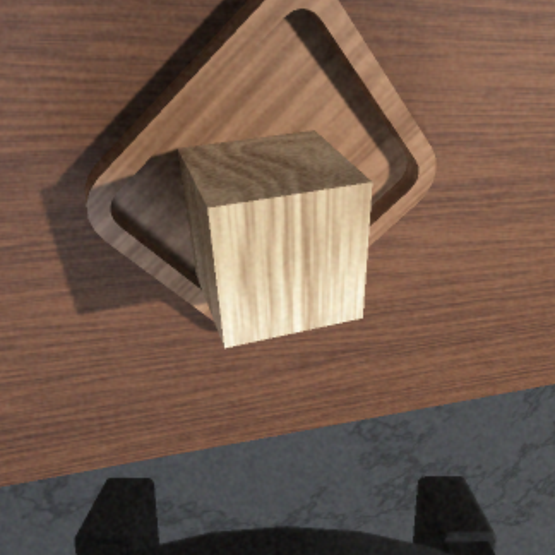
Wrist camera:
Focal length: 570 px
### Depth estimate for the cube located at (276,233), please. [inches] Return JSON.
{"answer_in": 6.1}

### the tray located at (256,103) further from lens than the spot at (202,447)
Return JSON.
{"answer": false}

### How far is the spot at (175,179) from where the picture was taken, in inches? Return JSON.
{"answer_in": 7.4}

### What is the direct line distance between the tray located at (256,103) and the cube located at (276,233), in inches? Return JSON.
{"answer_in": 2.0}

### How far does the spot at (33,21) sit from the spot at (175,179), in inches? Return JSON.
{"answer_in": 2.1}

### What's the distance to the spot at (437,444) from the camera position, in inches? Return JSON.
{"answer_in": 12.2}

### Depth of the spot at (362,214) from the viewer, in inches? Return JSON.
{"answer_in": 6.3}

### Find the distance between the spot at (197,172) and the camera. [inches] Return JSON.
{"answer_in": 6.5}

